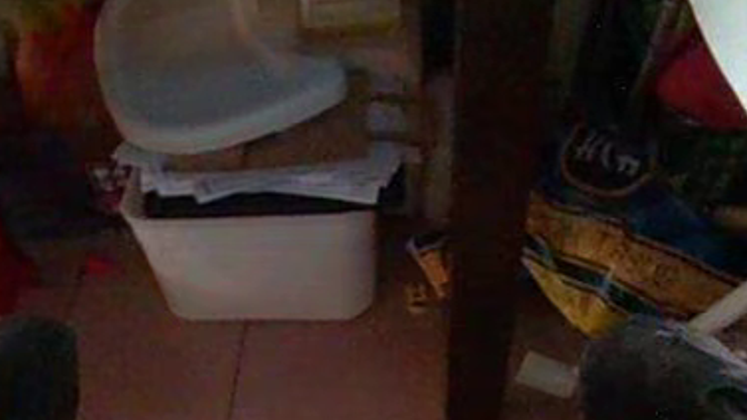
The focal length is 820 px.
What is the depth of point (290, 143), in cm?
94.3
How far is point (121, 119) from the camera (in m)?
0.983
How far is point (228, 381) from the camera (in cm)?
104.2
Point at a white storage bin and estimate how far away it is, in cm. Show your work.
Location: (224, 268)
Opposite edges: (142, 245), (375, 278)
Apparent span = sqrt((375 - 142)**2 + (278 - 245)**2) = 235 px
Physical span ~ 29.5 cm
Depth = focal length * physical span / apparent span = 820 * 29.5 / 235 = 102.9 cm
